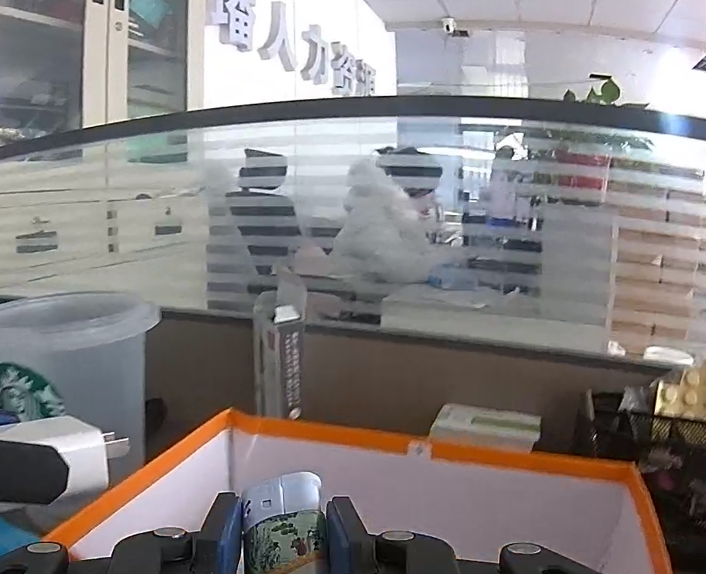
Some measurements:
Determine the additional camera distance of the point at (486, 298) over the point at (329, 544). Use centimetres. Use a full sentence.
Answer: Behind the point at (329, 544), at a greater camera distance, sits the point at (486, 298), by 39.8 cm.
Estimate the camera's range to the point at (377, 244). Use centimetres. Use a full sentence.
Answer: The z-distance from the camera to the point at (377, 244) is 53.7 cm.
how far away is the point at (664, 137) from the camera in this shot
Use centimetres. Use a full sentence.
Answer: The z-distance from the camera to the point at (664, 137) is 43.7 cm.
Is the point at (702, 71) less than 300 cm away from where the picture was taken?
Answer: No.
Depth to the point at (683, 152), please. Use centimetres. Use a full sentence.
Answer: The estimated depth of the point at (683, 152) from the camera is 43.3 cm.
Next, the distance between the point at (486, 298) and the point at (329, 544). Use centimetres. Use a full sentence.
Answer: The Euclidean distance from the point at (486, 298) to the point at (329, 544) measures 41.9 cm.
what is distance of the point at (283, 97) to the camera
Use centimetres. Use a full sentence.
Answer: The picture puts the point at (283, 97) at a depth of 297.4 cm.
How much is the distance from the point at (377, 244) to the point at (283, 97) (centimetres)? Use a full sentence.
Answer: The estimated distance from the point at (283, 97) to the point at (377, 244) is 265.5 cm.
